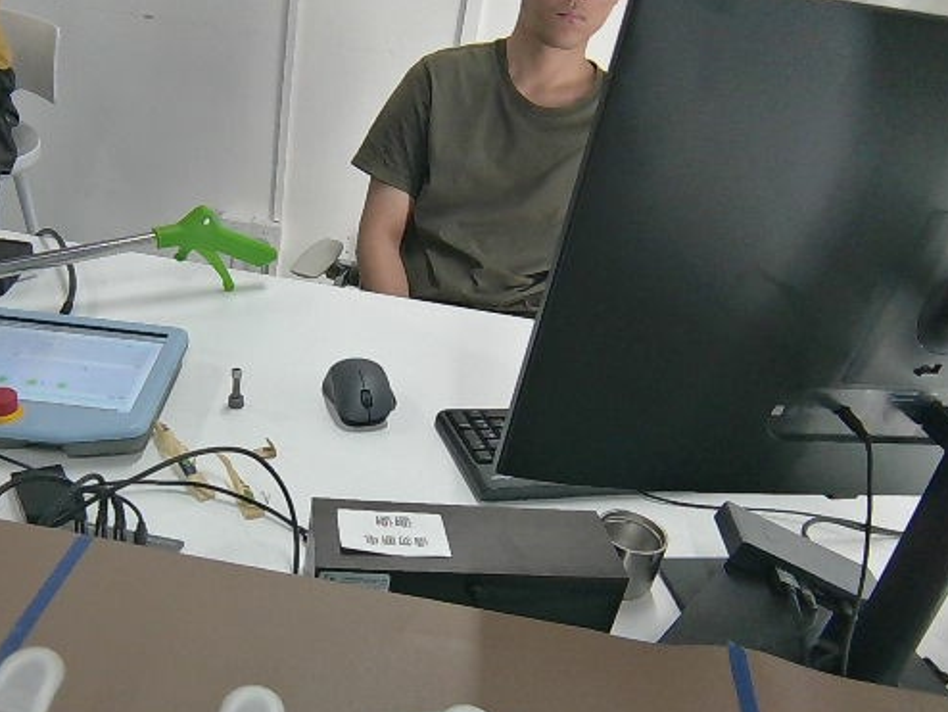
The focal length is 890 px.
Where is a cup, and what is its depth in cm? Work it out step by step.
Position in the image: (639, 540)
Edge pixels: (629, 511), (650, 583)
Size in the image = sqrt((650 - 629)^2 + (583 - 511)^2) = 75 px
Real size: about 6.2 cm
Distance = focal length * real size / size in the image = 890 * 6.2 / 75 = 73.6 cm
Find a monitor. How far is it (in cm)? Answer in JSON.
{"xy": [764, 271], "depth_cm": 52.5}
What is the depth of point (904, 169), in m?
0.496
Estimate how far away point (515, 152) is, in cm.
144.8
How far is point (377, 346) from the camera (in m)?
1.049
